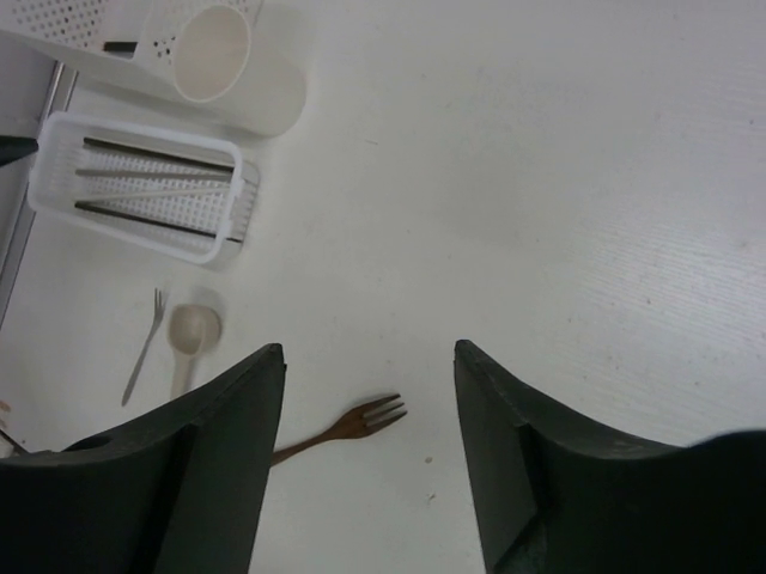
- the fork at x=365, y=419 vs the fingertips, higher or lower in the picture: lower
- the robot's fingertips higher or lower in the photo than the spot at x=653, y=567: higher
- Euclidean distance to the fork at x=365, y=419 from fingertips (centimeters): 23.1
